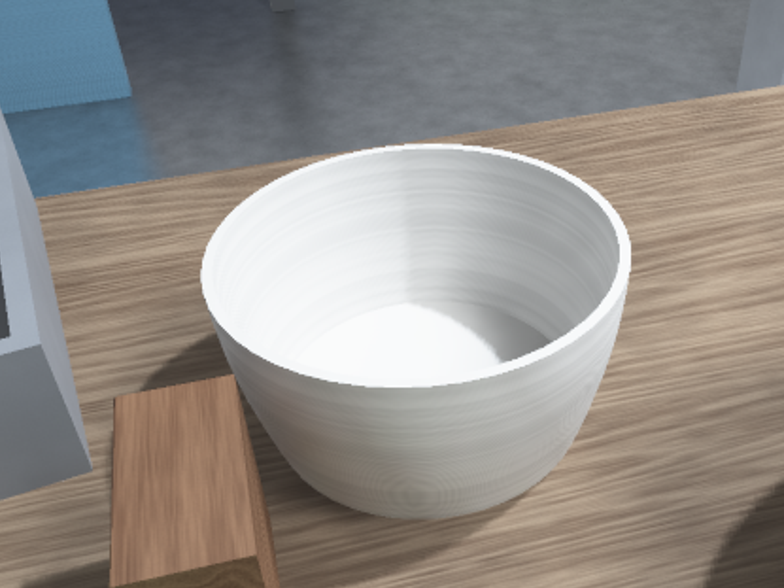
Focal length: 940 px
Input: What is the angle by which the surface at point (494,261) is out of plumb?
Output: 13°
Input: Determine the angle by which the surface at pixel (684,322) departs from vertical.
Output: 90°
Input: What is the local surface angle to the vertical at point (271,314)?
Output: 12°
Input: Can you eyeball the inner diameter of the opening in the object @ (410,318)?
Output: 13 cm
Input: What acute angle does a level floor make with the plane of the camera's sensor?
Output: 54°
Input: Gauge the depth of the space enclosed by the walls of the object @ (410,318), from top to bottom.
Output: 7 cm
